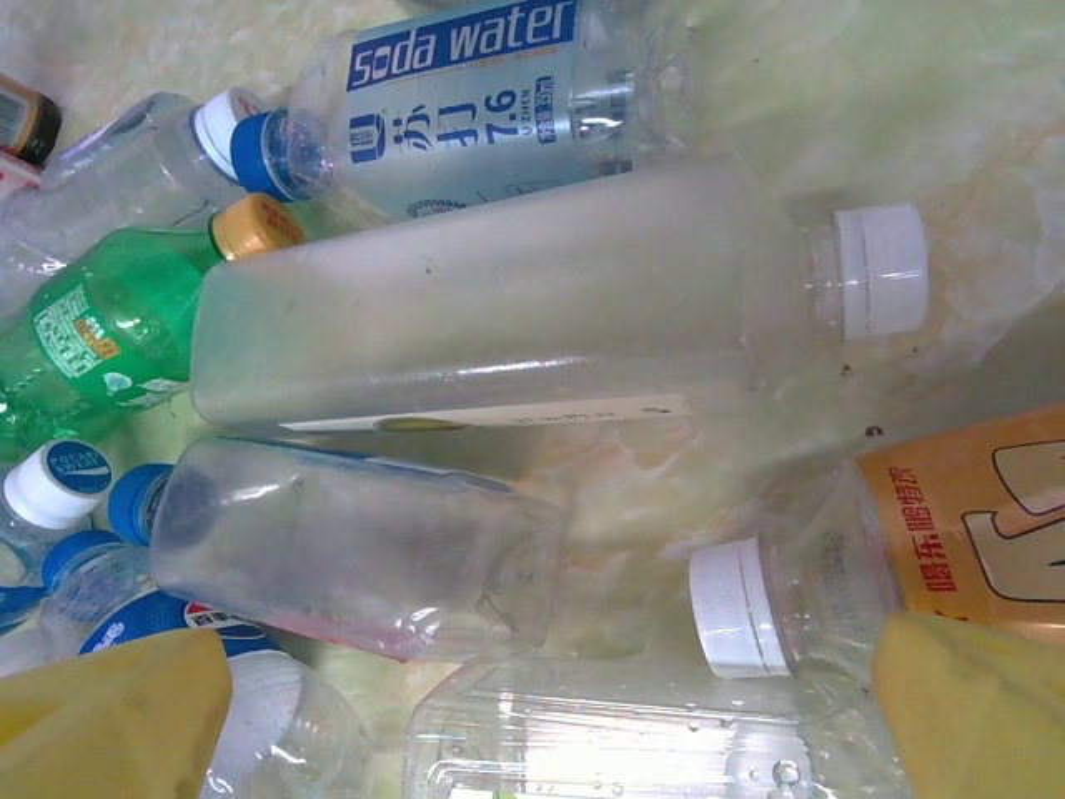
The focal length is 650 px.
1. If the frosted white-capped bottle at 659,290 were stacked directly on top of the white cap at 882,237, which way would the frosted white-capped bottle at 659,290 have to shift sideways in the image: left or right? Return JSON.
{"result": "right"}
2. Seen from the camera, does reaching the white cap at 882,237 from its right put the hand between the frosted white-capped bottle at 659,290 and the white cap at 882,237? Return JSON.
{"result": "no"}
